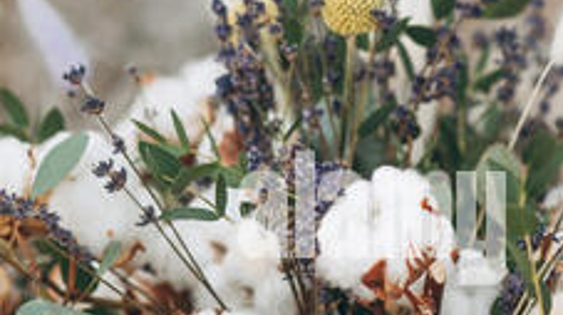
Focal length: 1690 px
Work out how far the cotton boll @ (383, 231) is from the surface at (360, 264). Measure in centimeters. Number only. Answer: 1.9
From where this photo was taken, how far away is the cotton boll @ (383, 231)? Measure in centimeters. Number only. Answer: 75.5
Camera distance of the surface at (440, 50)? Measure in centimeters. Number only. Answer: 84.0
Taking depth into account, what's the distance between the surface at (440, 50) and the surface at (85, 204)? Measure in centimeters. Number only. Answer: 19.0
